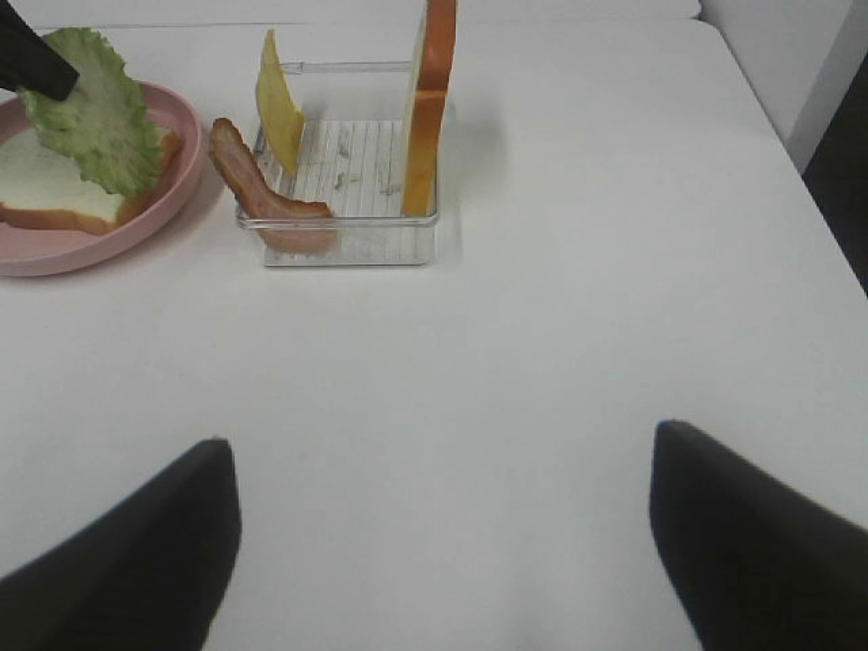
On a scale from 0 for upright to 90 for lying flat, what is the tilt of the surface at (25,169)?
77 deg
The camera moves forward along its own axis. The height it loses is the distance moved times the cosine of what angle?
38 deg
